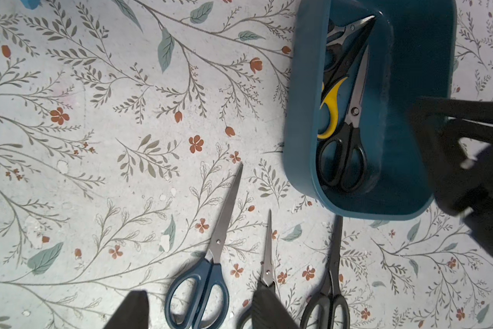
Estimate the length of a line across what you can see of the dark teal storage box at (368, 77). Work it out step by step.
True size ≈ 16.7 cm
Endpoints: (292, 69), (449, 86)
Apparent size = √((449 - 292)² + (86 - 69)²) = 158 px
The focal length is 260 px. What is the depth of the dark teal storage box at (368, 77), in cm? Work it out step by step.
Distance = focal length × true size / apparent size = 260 × 16.7 / 158 = 27.5 cm
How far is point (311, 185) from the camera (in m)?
0.232
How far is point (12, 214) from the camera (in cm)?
21.4
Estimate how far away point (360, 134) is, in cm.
30.0
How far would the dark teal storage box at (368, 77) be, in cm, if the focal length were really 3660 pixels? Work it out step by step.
Distance = focal length × true size / apparent size = 3660 × 16.7 / 158 = 386.8 cm
